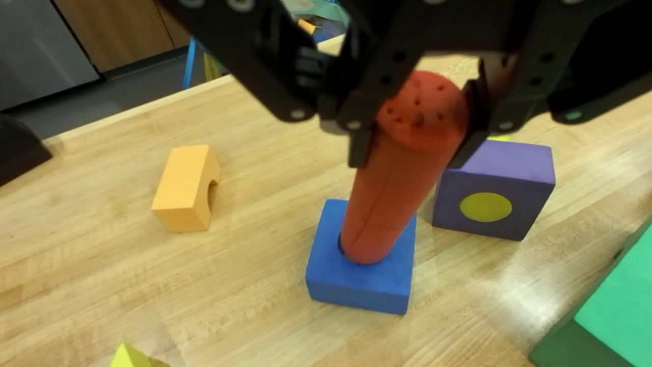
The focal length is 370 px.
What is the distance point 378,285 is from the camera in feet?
0.513

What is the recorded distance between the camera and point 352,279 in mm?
159

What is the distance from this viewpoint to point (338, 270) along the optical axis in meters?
0.163
